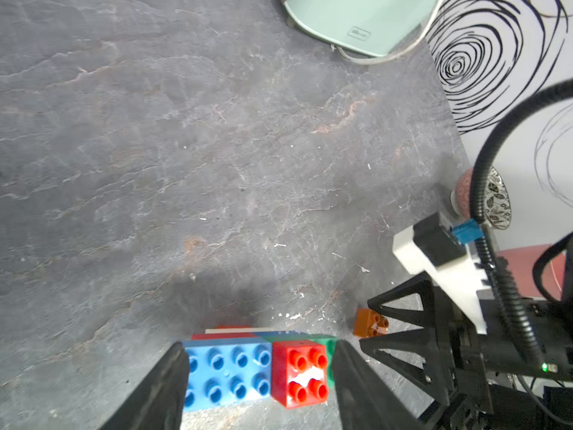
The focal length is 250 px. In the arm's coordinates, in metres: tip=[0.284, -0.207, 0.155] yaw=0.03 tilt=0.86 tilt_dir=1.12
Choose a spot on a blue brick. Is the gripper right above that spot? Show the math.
Blue brick: pixel (230, 363)
Going straight down, the gripper lands at: (178, 312)
Offset right in the image ≈ 0.018 m
Offset up in the image ≈ -0.023 m
Image right, in the arm's axes = (cos(yaw), sin(yaw)) = (cos(0.03), sin(0.03)) = (1.000, 0.030)
Image up, in the arm's axes = (-sin(yaw), cos(yaw)) = (-0.030, 1.000)
Move = offset right × image right + offset up × image up = 0.018 × (1.000, 0.030) + (-0.023) × (-0.030, 1.000) = (0.019, -0.022) m
Goal = tip + move = (0.284, -0.207) + (0.019, -0.022) = (0.303, -0.229) m
Distance to move = √(0.019² + (-0.022)²) = 0.029 m
Lined up (within 0.02 m)? 0.029 ≥ 0.02, so no
